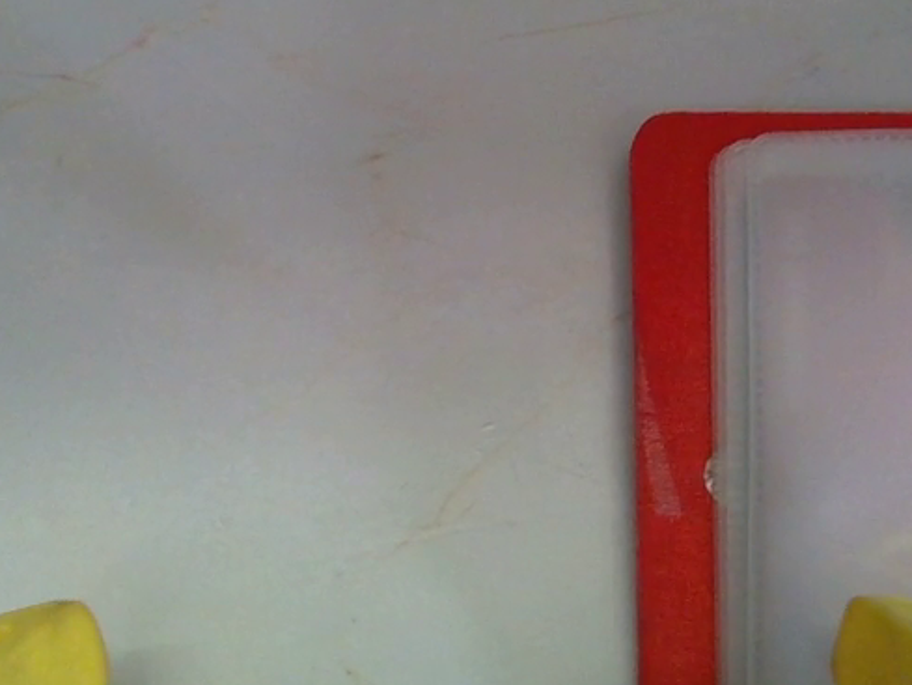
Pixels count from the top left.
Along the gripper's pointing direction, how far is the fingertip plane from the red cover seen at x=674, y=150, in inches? 1.9in
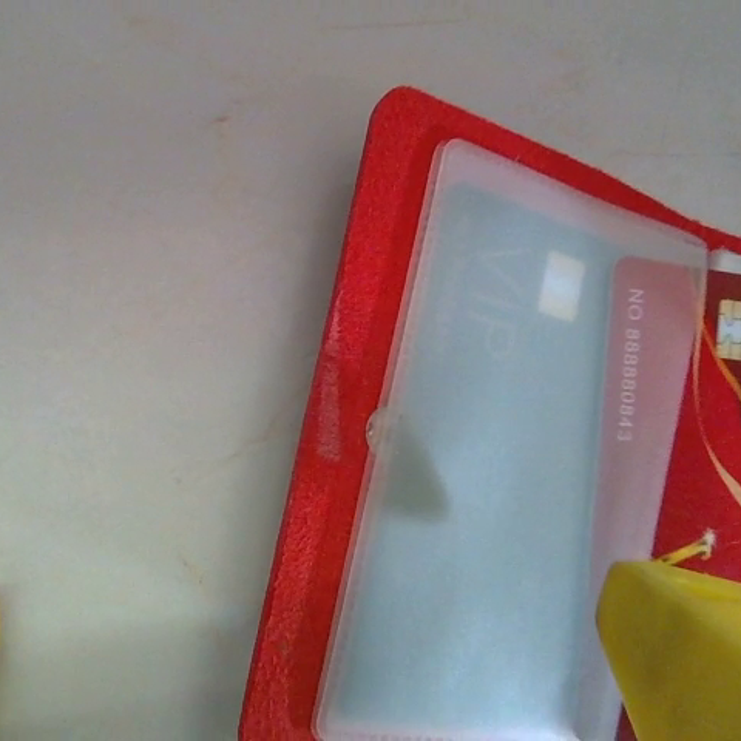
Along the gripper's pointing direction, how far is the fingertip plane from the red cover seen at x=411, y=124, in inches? 1.4in
